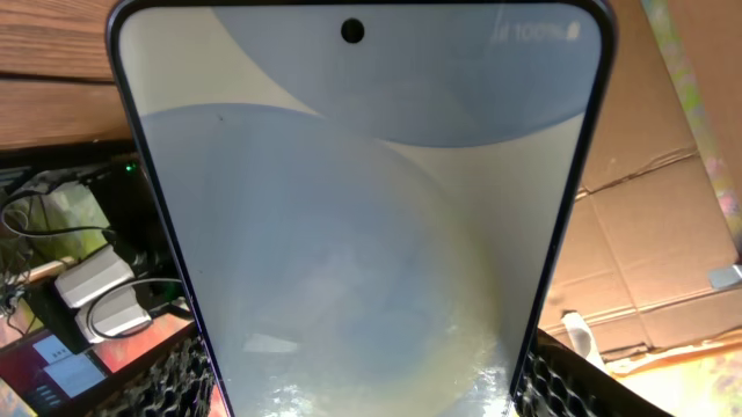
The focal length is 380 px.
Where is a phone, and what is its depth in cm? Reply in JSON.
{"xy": [364, 129], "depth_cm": 6.3}
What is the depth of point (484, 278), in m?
0.077
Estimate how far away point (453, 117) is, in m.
0.061
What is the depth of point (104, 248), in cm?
47.2
